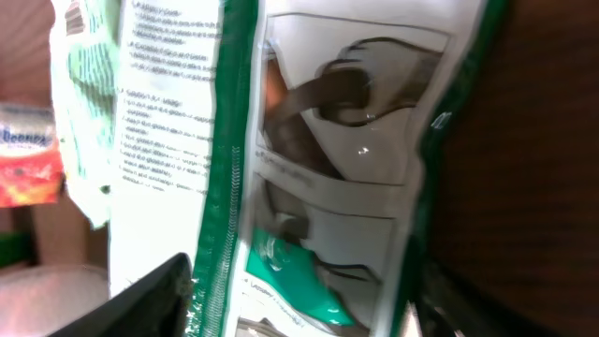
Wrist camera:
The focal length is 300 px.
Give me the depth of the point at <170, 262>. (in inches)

Its depth is about 3.3 in.

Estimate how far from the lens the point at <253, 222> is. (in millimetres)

Roughly 101 mm from the viewpoint.

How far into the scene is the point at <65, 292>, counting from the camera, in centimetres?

I'd say 18.2 cm.

